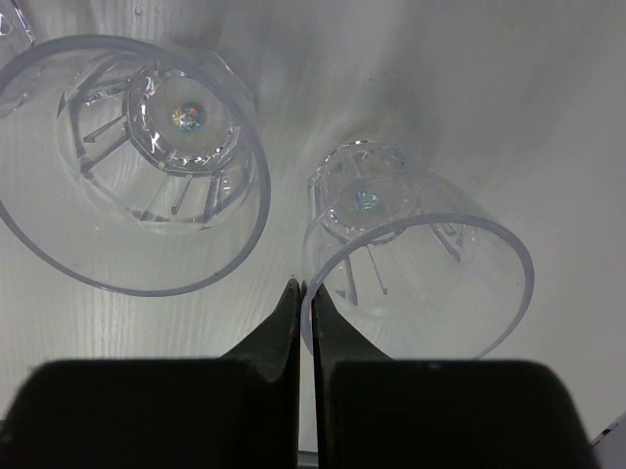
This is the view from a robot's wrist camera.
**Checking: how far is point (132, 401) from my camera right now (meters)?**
It's roughly 0.032 meters from the lens.

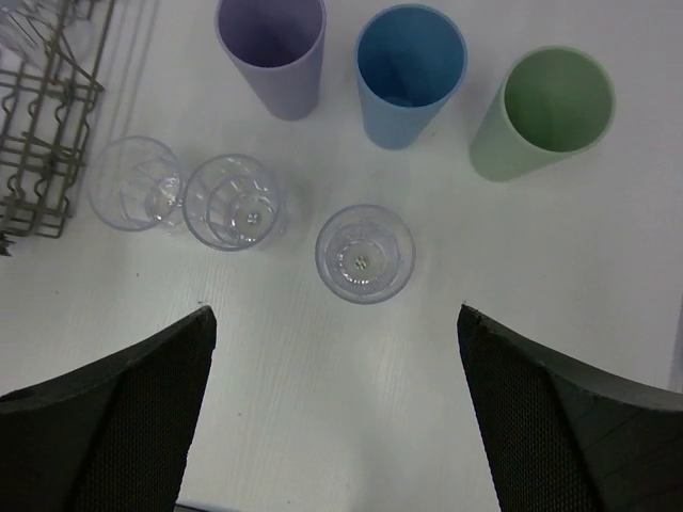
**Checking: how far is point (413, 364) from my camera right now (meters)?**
It's roughly 0.422 meters from the lens.

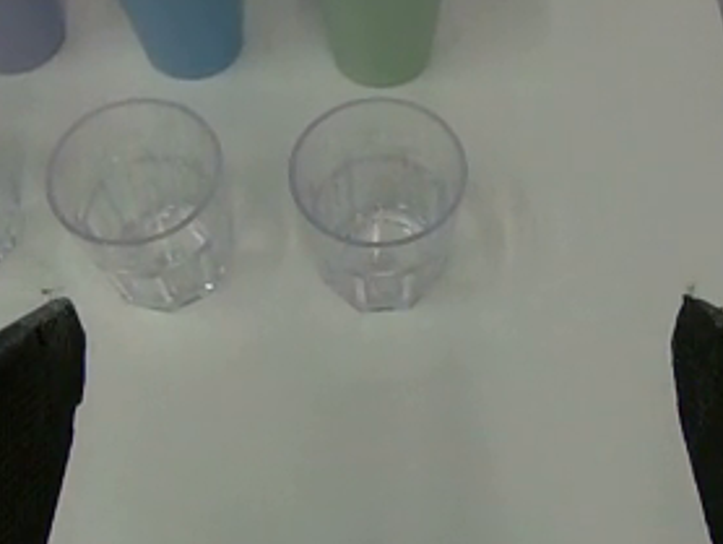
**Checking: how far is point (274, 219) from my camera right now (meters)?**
It's roughly 0.564 meters from the lens.

